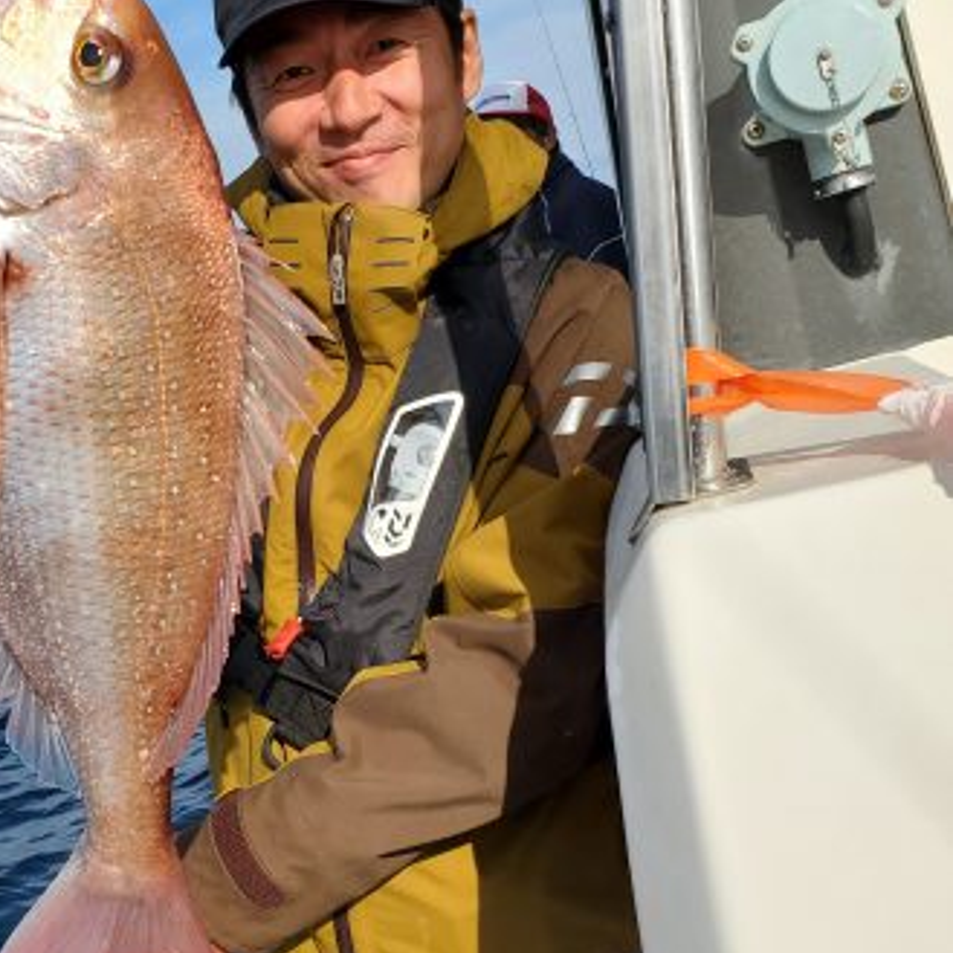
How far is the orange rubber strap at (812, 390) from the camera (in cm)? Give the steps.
Edges: (686, 384), (909, 384)
True size ≈ 9.4 cm
Apparent size = 909 - 686 = 223 px
Focal length ≈ 1260 px
Depth = focal length · true size / apparent size = 1260 · 9.4 / 223 = 53.1 cm
